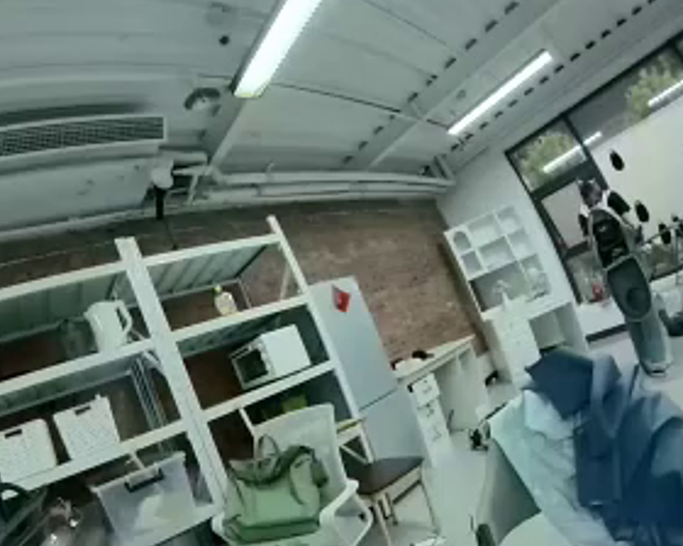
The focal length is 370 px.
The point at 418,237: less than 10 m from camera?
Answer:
Yes
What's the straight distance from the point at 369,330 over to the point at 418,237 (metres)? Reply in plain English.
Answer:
Roughly 2.56 m in a straight line.
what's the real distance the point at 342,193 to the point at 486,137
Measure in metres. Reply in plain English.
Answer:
It's about 2.34 m.
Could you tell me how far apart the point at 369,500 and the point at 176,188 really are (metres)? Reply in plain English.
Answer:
About 2.33 m, straight-line.
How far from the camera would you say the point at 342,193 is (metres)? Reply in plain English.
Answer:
Looks like 3.94 m.
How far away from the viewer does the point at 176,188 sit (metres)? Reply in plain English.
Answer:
It's 2.54 m away.
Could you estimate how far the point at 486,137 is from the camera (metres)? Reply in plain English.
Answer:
It's roughly 5.05 m from the lens.
